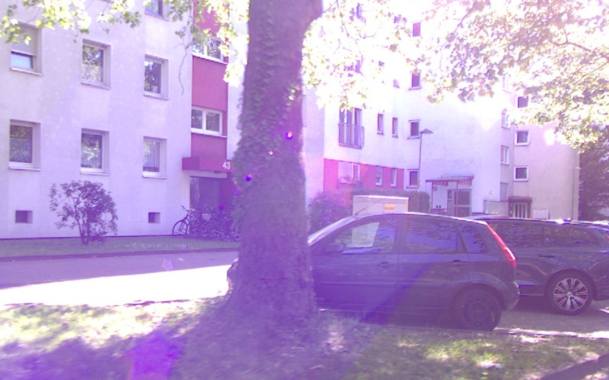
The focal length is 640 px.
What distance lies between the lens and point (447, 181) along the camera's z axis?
1424 inches

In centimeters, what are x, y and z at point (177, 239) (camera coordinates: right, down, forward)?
(-390, 146, 1905)

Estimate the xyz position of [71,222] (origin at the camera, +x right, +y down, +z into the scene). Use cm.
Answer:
(-724, 98, 1894)

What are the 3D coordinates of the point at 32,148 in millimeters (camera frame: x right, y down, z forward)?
(-8126, -1223, 18132)

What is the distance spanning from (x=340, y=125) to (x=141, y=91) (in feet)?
43.1

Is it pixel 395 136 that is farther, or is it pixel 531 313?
pixel 395 136

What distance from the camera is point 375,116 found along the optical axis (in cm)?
3525

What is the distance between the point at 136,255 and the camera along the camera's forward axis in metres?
14.5

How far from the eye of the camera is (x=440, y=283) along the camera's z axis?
8364 mm

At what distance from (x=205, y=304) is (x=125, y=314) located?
95 centimetres

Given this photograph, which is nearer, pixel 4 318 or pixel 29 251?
pixel 4 318

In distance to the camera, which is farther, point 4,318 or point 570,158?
point 570,158

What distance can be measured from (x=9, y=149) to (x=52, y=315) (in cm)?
1232

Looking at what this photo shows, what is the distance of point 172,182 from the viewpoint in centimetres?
2253

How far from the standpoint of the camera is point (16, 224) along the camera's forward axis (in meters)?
17.4

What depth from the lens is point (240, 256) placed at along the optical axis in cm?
670

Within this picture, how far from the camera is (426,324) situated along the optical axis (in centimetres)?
807

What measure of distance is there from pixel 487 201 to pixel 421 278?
95.2 ft

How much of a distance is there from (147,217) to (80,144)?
5368 millimetres

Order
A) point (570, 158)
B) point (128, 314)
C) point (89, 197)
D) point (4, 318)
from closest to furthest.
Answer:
point (4, 318) → point (128, 314) → point (89, 197) → point (570, 158)

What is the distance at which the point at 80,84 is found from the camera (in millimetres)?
19320

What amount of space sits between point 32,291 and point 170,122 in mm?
14357

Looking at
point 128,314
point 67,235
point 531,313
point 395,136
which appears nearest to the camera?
point 128,314
